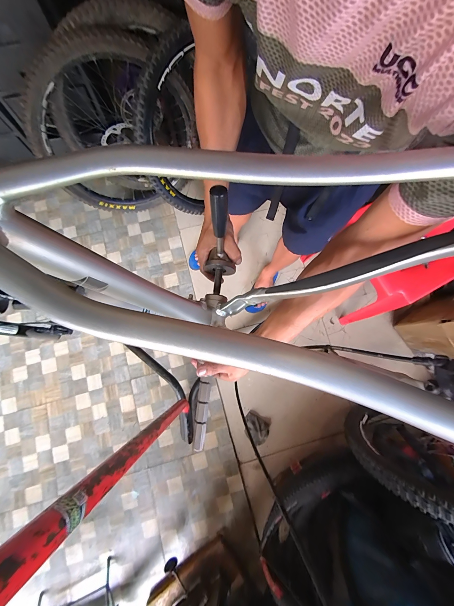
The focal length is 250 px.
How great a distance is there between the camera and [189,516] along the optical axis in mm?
1058

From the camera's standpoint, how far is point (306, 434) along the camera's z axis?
115.5cm

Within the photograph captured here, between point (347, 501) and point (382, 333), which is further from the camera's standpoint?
point (382, 333)

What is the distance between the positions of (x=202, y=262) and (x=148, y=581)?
1.367 metres

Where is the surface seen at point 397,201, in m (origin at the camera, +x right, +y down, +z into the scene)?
(0.182, -0.108, 0.264)

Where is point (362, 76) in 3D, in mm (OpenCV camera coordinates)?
(117, -196, 213)

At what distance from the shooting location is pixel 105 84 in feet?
2.845

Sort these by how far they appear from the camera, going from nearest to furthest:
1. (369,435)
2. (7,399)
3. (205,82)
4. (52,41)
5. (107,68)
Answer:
(205,82), (52,41), (107,68), (369,435), (7,399)

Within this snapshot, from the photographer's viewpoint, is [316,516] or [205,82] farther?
[316,516]

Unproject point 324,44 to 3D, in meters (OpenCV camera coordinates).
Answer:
(0.079, -0.209, 0.199)

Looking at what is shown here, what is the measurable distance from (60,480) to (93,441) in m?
0.196

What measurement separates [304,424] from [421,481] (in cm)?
51.0

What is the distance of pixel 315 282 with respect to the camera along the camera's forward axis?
0.342m

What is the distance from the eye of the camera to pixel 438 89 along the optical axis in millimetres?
180

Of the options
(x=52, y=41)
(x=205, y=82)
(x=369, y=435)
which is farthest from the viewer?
(x=369, y=435)

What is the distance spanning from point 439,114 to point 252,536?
144.6cm

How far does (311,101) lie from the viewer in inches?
11.08

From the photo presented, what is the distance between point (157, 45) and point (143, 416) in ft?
4.599

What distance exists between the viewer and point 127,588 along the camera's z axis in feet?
3.318

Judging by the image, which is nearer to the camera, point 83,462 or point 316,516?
point 316,516

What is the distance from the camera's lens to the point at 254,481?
1.093 metres

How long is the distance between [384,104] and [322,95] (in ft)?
0.238

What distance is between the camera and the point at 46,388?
1.158 meters
